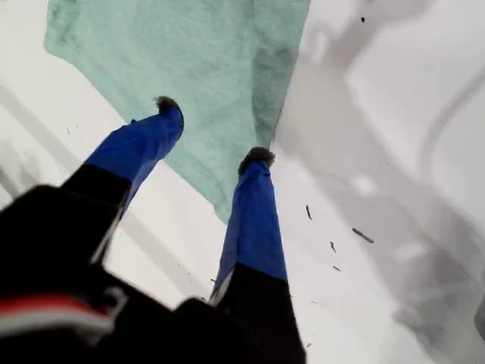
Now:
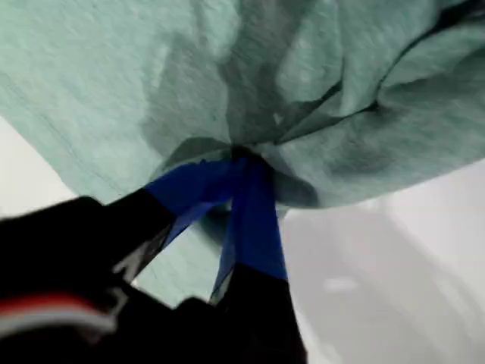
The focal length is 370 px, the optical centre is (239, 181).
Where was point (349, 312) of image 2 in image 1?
[307, 150]
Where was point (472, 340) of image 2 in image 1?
[377, 134]
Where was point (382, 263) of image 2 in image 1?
[310, 99]
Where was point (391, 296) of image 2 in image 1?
[323, 123]
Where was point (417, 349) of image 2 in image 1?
[353, 162]
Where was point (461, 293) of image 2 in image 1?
[355, 99]
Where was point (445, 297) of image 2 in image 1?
[348, 107]
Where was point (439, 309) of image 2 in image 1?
[349, 119]
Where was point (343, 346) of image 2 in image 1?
[313, 186]
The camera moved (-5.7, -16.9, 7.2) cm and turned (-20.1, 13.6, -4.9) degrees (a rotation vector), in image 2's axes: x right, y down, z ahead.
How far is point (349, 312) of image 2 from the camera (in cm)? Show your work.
In image 1: (307, 150)
Lens distortion: small
Corrected for the turn = (307, 150) rotated by (20.1, -13.6, 4.9) degrees = (228, 13)
Disparity in y = 13 − 312 = -299 px
Pixels from centre = 13 − 181 = -168 px
Depth = (focal length × move down − pixels from centre × move ahead) ÷ disparity = (370 × (-16.9) − (-168) × 7.2) ÷ (-299) = (-6253 − (-1209.6)) ÷ (-299) = -5043.4 ÷ (-299) = 16.9 cm
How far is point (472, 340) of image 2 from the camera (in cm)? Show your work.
In image 1: (377, 134)
Lens distortion: small
Corrected for the turn = (377, 134) rotated by (20.1, -13.6, 4.9) degrees = (301, 7)
Disparity in y = 7 − 340 = -333 px
Pixels from centre = 7 − 181 = -174 px
Depth = (focal length × move down − pixels from centre × move ahead) ÷ disparity = (370 × (-16.9) − (-174) × 7.2) ÷ (-333) = (-6253 − (-1252.8)) ÷ (-333) = -5000.2 ÷ (-333) = 15.0 cm
